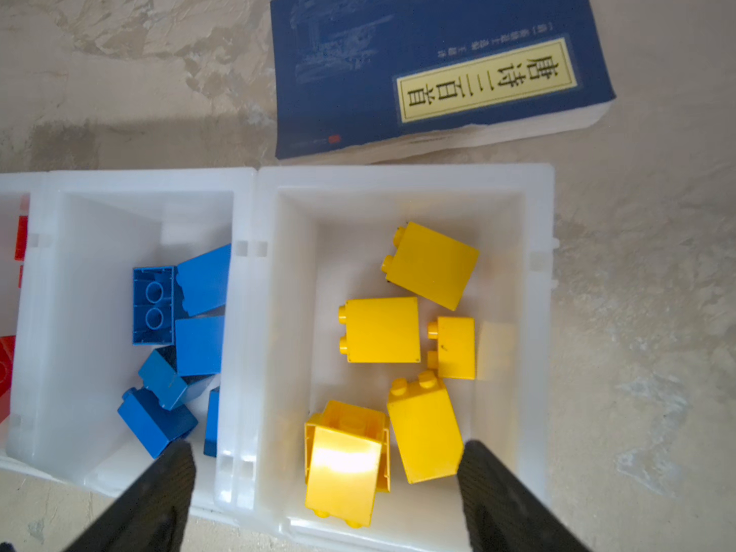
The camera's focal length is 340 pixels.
- Compare the book @ (x=372, y=51) with the point at (x=444, y=540): which one is closer to the camera?
- The point at (x=444, y=540).
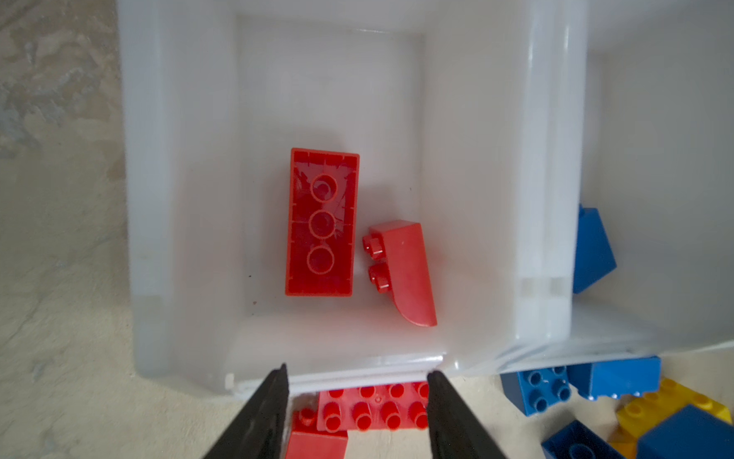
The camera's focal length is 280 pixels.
- Compare the point at (x=622, y=43) with the point at (x=30, y=218): which one is closer to the camera?
- The point at (x=30, y=218).
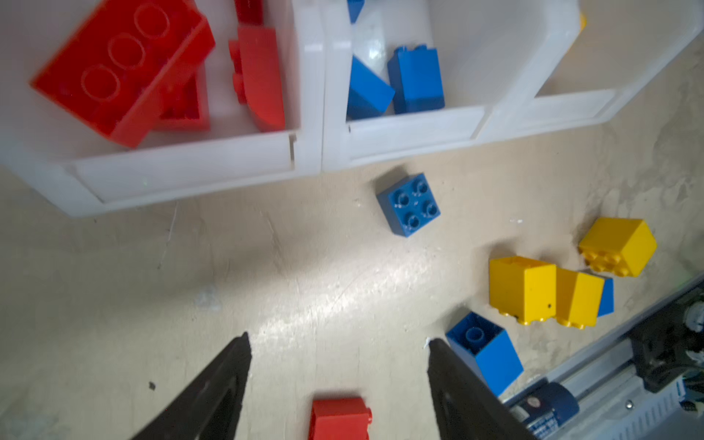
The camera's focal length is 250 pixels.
- Compare the bins @ (x=182, y=171) with the floor @ (x=266, y=266): which one is closer to the camera?
- The bins.
